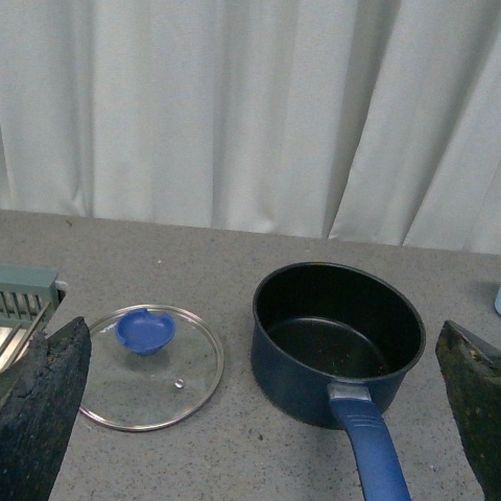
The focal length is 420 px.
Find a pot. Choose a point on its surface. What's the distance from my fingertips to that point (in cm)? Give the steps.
Where the fingertips would meet: pixel (264, 332), depth ≈ 10.2 cm
Pot: pixel (339, 336), depth ≈ 50.3 cm
Ahead = object depth − fingertip depth = 50.3 − 10.2 = 40.1 cm
Right of the fingertips ≈ 13.2 cm
Down from the fingertips ≈ 7.8 cm
Distance = √(ahead² + right² + down²) = √(40.1² + 13.2² + 7.8²) = 42.9 cm
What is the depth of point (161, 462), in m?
0.365
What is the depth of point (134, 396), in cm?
42.2
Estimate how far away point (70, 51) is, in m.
0.587
